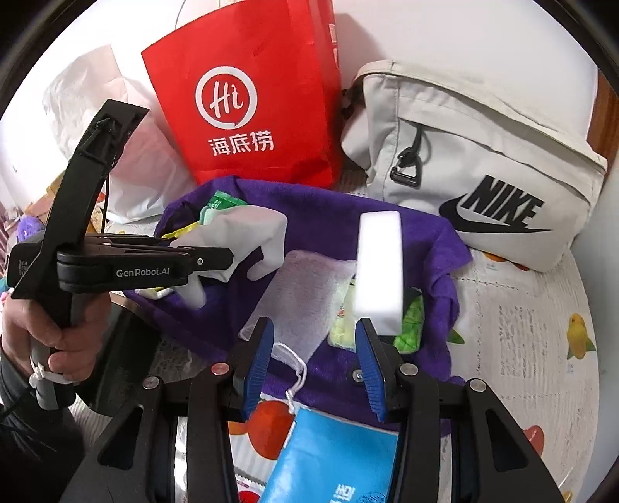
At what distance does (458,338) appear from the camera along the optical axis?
18.1 centimetres

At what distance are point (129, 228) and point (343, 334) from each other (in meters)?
0.421

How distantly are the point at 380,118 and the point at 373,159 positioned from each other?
0.167 feet

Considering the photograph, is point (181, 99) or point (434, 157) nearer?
point (434, 157)

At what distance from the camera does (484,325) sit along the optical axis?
0.183m

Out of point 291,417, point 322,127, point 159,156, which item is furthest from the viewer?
point 159,156

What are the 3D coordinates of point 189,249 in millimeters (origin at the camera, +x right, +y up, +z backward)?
(-86, 9, -147)

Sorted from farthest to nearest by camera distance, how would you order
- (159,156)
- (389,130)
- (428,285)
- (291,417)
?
(159,156), (389,130), (428,285), (291,417)

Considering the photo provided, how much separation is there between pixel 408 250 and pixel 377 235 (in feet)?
0.304

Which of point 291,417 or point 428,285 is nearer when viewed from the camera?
point 291,417

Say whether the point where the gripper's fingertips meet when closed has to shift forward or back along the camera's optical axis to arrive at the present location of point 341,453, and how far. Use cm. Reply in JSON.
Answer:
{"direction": "back", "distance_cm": 3.1}

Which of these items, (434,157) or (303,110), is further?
(303,110)

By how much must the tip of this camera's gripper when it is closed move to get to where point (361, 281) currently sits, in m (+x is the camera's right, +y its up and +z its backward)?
(0.027, 0.025, -0.015)

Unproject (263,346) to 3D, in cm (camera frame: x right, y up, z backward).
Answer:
(-2.2, -3.5, -9.6)

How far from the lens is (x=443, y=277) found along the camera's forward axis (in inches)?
7.25

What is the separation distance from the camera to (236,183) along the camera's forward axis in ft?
0.994

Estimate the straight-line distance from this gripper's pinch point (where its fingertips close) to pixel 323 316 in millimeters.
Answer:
64

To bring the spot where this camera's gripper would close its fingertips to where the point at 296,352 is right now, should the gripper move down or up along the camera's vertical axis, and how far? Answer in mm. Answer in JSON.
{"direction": "down", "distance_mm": 35}

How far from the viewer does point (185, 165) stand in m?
0.328

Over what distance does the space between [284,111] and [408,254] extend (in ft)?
0.666

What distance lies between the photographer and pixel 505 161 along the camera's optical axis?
0.155 metres

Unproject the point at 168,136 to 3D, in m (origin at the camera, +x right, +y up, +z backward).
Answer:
(-0.248, 0.215, -0.306)

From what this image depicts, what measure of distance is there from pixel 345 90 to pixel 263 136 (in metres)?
0.149

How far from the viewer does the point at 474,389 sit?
0.060 metres

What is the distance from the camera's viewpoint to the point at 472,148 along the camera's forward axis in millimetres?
164

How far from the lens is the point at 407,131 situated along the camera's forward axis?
194 mm

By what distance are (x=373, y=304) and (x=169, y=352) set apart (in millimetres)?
208
